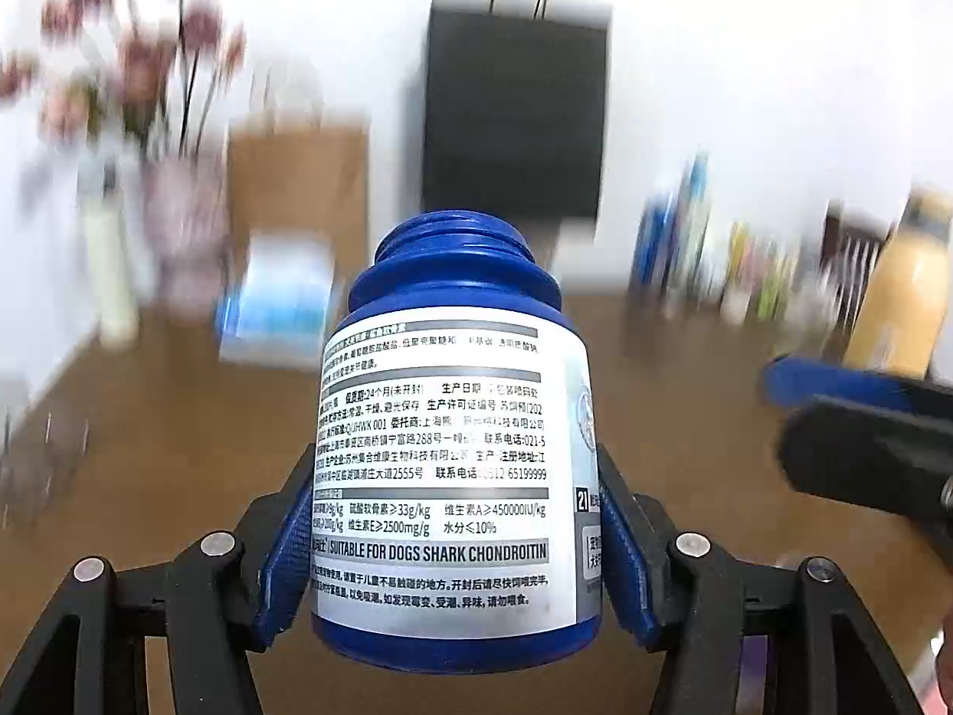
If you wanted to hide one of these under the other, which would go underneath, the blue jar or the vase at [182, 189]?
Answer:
the blue jar
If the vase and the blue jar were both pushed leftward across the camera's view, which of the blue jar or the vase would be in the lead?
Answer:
the vase
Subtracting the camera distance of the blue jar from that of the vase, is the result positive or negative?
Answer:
positive
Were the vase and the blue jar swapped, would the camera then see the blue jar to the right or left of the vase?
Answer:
left
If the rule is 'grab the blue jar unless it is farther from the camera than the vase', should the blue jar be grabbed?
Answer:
yes
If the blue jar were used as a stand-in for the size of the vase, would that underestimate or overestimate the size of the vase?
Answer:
underestimate
